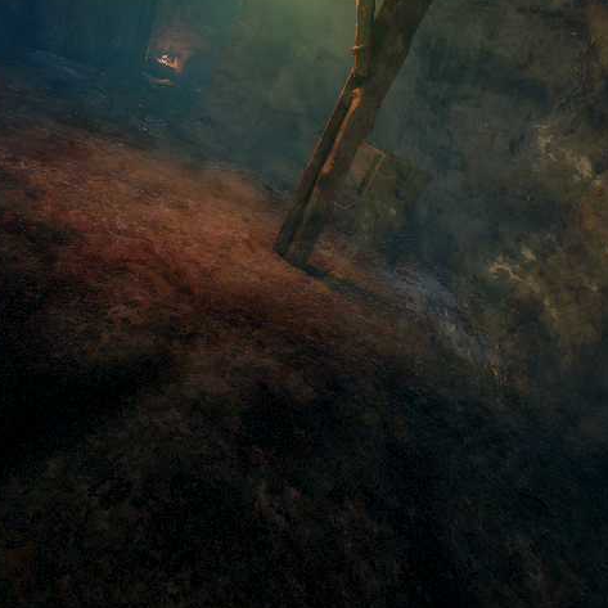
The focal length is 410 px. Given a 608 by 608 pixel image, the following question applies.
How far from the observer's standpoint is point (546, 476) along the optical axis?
431cm

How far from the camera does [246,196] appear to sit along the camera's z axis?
7.99m

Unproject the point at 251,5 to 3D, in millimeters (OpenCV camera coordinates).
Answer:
(-1599, -8829, 11869)

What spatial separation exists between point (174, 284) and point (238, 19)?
11.6m

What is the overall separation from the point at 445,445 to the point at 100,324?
326cm

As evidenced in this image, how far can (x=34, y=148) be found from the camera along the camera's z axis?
544 cm

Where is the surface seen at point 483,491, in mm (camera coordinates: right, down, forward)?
(1506, 1592, 3669)

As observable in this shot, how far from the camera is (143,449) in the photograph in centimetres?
238

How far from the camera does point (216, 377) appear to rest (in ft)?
10.7

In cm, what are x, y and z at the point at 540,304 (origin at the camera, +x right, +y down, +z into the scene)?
(357, 0, 659)

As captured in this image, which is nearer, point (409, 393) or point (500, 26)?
point (409, 393)

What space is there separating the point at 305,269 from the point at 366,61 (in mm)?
2800

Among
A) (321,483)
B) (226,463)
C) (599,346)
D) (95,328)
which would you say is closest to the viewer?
(226,463)

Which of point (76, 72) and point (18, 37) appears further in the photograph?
point (18, 37)

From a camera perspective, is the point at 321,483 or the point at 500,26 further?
the point at 500,26

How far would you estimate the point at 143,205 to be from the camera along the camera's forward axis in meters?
5.51

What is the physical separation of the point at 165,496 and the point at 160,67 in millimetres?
23166

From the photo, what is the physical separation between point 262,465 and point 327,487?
1.59 ft

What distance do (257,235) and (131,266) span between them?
250 centimetres

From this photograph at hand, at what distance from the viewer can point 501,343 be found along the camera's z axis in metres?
6.72

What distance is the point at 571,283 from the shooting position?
6355 mm

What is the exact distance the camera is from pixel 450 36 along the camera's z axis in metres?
10.1

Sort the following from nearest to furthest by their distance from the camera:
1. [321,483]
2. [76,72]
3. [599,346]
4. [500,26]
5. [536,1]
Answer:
[321,483], [599,346], [536,1], [500,26], [76,72]
